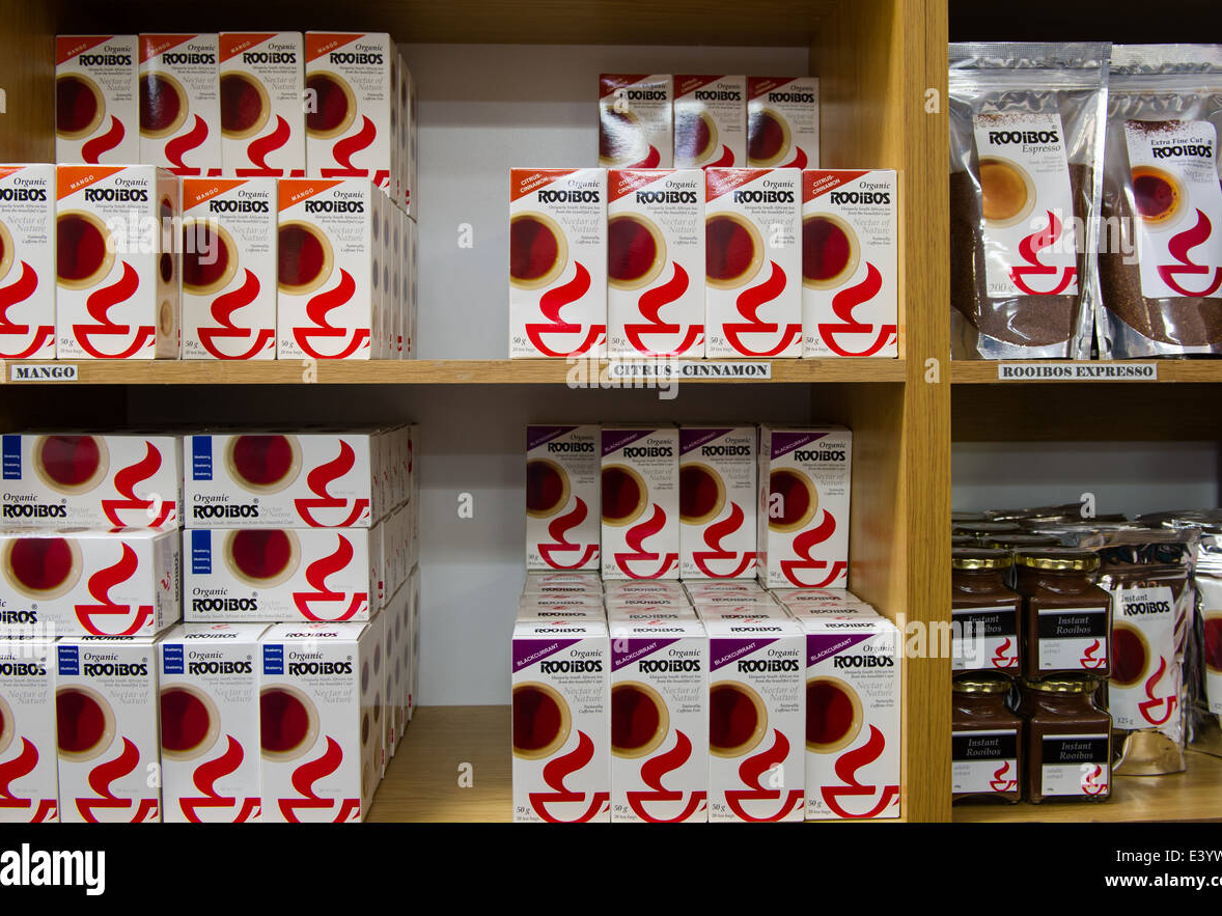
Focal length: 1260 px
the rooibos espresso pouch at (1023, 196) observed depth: 89 centimeters
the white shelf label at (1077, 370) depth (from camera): 86 centimeters
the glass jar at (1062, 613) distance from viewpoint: 90 centimeters
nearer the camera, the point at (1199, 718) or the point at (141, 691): The point at (141, 691)
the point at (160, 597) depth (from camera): 86 centimeters
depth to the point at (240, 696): 85 centimeters
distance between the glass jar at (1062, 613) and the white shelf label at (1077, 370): 18 centimeters
